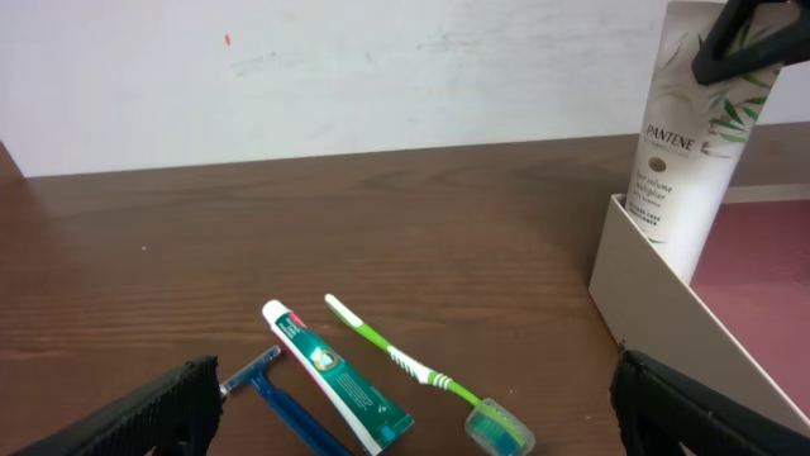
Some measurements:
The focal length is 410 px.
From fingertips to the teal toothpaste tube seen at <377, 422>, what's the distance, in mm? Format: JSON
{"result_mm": 177}
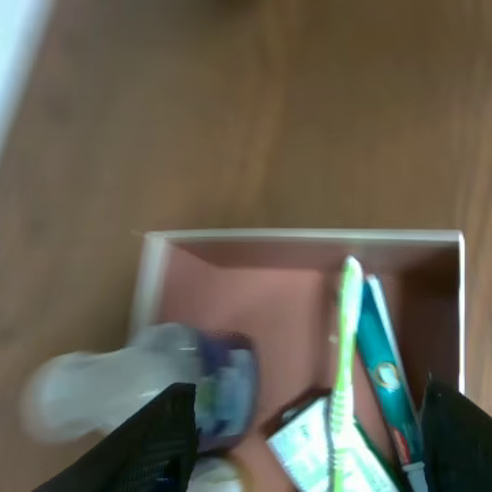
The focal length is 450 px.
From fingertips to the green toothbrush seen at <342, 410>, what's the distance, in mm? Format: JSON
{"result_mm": 197}
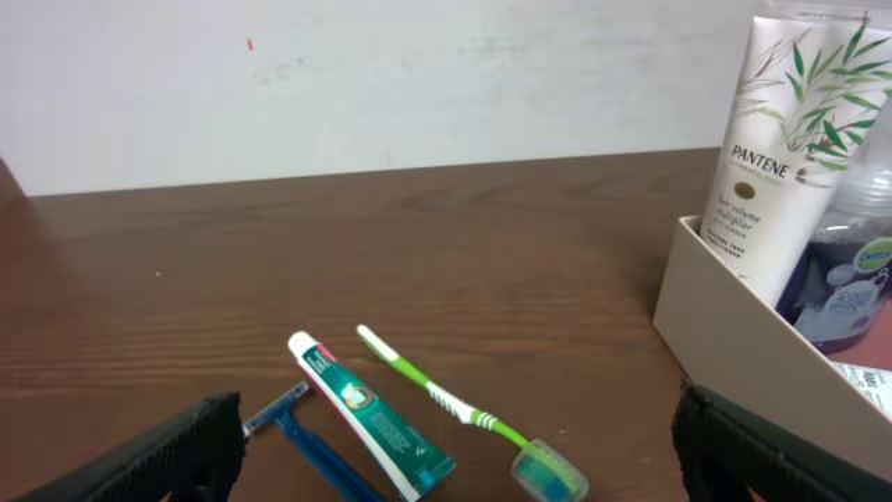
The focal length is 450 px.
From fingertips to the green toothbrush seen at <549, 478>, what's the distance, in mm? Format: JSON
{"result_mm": 171}
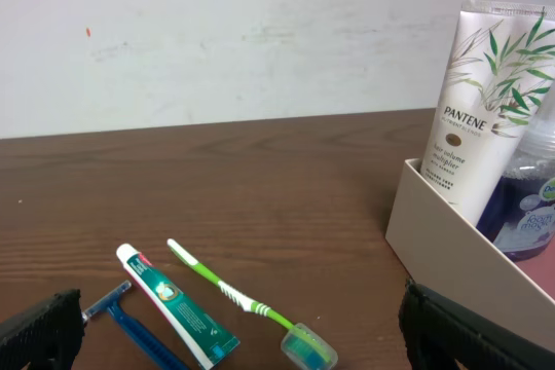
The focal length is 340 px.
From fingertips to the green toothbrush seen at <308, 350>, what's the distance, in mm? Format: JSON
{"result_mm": 171}
